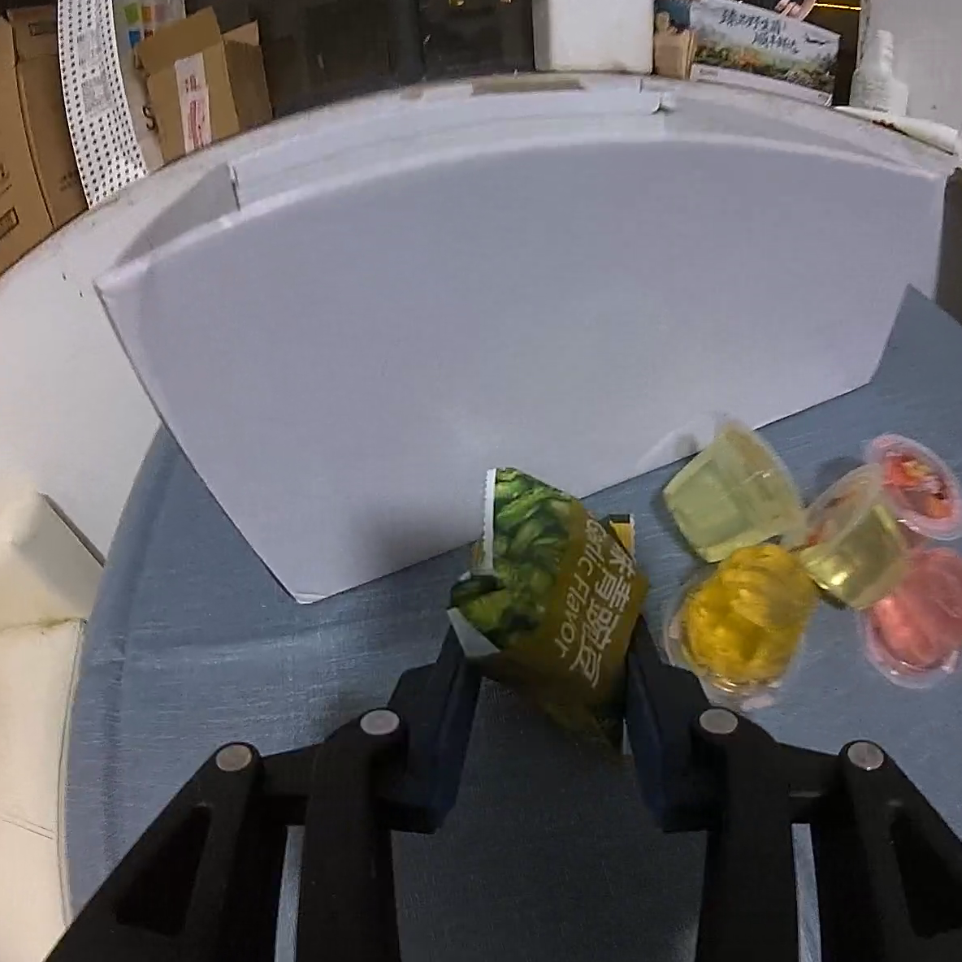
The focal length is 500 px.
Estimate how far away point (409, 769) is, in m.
0.072
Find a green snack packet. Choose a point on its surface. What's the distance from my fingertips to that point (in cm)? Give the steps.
Where the fingertips would meet: pixel (548, 628), depth ≈ 13.1 cm
Green snack packet: pixel (547, 604), depth ≈ 9.5 cm
Ahead = object depth - fingertip depth = 9.5 - 13.1 = -3.6 cm
Right of the fingertips ≈ 0.0 cm
Down from the fingertips ≈ -1.4 cm
Total distance = sqrt(ahead^2 + right^2 + down^2) = sqrt((-3.6)^2 + 0.0^2 + (-1.4)^2) = 3.9 cm
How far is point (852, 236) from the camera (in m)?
0.132
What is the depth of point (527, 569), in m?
0.101
